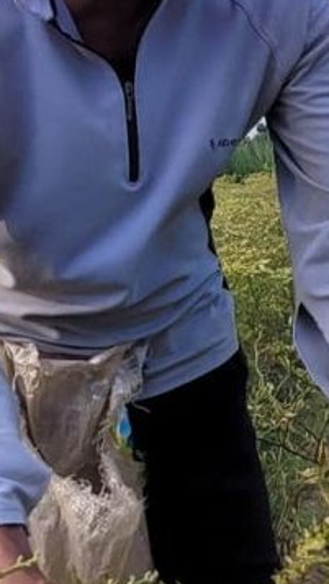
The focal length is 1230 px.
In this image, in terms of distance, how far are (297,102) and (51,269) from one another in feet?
1.32

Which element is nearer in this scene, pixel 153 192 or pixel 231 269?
pixel 153 192

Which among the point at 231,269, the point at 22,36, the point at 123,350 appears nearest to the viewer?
the point at 22,36

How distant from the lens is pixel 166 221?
1596mm

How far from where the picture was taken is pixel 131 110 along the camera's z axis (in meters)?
1.47

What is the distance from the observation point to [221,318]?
6.01ft

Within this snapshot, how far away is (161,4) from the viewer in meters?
1.48

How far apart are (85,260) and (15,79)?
255mm

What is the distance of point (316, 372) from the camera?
5.45ft

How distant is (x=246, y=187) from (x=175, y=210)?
5730 mm

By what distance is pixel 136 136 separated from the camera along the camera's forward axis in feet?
4.87

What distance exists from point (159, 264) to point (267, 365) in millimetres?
2138

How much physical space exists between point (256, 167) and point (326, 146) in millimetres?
9617

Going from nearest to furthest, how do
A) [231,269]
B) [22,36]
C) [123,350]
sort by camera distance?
[22,36] → [123,350] → [231,269]

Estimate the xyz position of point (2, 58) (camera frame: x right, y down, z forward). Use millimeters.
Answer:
(-184, -264, 1369)

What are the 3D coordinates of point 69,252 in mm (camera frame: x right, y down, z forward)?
(-118, -49, 1522)

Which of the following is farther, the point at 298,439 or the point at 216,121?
the point at 298,439

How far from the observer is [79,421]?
1.55 meters

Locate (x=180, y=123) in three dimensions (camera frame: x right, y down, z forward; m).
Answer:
(0.02, -0.21, 1.54)

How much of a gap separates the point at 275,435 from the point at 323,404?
303 millimetres

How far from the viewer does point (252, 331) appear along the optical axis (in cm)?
325

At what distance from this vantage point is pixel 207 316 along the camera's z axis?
1.80 m
